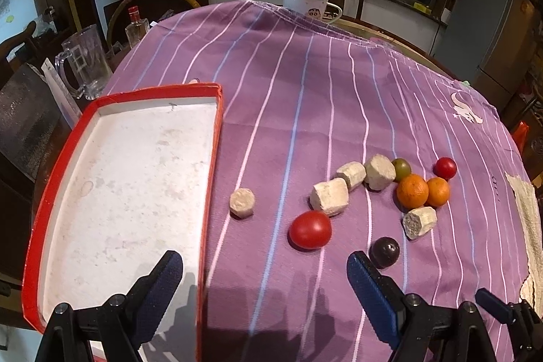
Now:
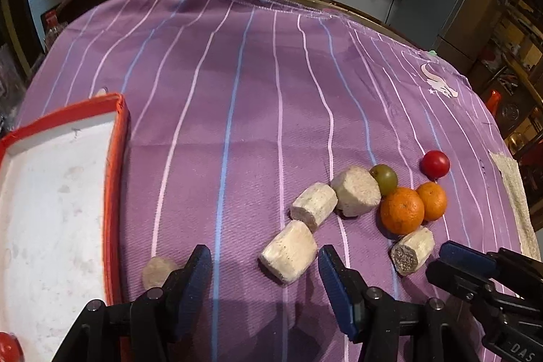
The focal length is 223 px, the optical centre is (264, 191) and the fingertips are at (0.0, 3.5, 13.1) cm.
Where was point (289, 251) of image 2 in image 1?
[330, 190]
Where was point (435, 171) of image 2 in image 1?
[444, 172]
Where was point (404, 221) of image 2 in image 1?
[412, 195]
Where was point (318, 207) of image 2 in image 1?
[353, 174]
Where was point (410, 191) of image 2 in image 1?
[420, 178]
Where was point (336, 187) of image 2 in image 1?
[366, 165]
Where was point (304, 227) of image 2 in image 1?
[343, 181]
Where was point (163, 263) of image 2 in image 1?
[248, 192]
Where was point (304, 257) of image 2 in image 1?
[339, 198]
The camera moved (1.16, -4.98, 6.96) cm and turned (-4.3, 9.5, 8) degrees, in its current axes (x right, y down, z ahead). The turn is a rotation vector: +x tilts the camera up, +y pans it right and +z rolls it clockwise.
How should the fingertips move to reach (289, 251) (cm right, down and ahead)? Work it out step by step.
Same point in image 1: (330, 190)
Lens distortion: small
With the camera's turn undone = (330, 190) rotated by (4.3, -9.5, -8) degrees = (290, 167)
Disparity in y = 167 - 251 = -84 px
Pixels from centre = 167 - 191 = -24 px
Depth = (focal length × move down - pixels from centre × move ahead) / disparity = (223 × (-4.98) - (-24) × 6.96) / (-84) = (-1110.54 - (-167.04)) / (-84) = -943.5 / (-84) = 11.2 cm
Right of the camera = (x - centre x) × depth / focal length = (289 - 264) × 11.2 / 223 = 1.3 cm
Down from the camera = (y - centre y) × depth / focal length = (251 - 191) × 11.2 / 223 = 3.0 cm
Offset = (right, down, depth) - fingertips = (1.3, 3.0, 11.2) - (0.0, 3.5, 13.1) = (1.3, -0.5, -1.9) cm
Between the fingers? yes
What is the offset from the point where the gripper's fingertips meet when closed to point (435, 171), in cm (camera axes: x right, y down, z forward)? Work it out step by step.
Same point in image 1: (444, 172)
Lens distortion: too large to triangulate
Depth ≈ 17.7 cm
Right of the camera ≈ 17.3 cm
Down from the camera ≈ -2.0 cm
Offset = (right, down, depth) - fingertips = (17.3, -2.0, 17.7) - (0.0, 3.5, 13.1) = (17.3, -5.5, 4.6) cm
Between the fingers? no
